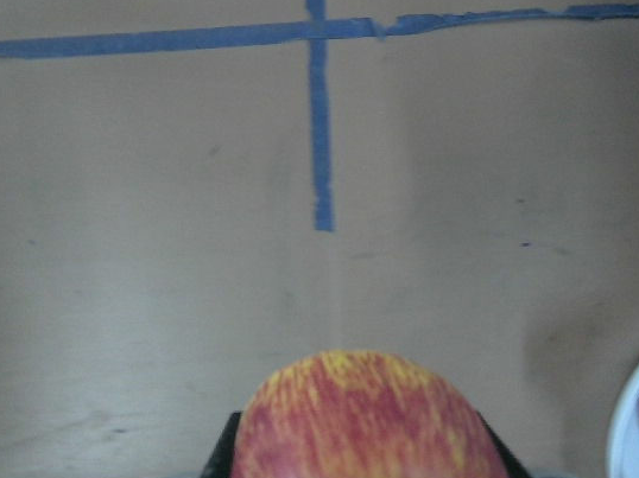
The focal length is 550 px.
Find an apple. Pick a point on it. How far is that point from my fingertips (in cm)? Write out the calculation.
Where the fingertips would meet: pixel (354, 442), depth ~ 16.0 cm
Apple: pixel (353, 435), depth ~ 11.1 cm
Ahead = object depth - fingertip depth = 11.1 - 16.0 = -4.9 cm
Right of the fingertips ~ -0.4 cm
Down from the fingertips ~ -2.0 cm
Distance = sqrt(ahead**2 + right**2 + down**2) = sqrt((-4.9)**2 + (-0.4)**2 + (-2.0)**2) = 5.3 cm
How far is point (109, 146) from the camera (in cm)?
27.9
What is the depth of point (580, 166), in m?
0.29
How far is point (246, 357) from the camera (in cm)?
29.5
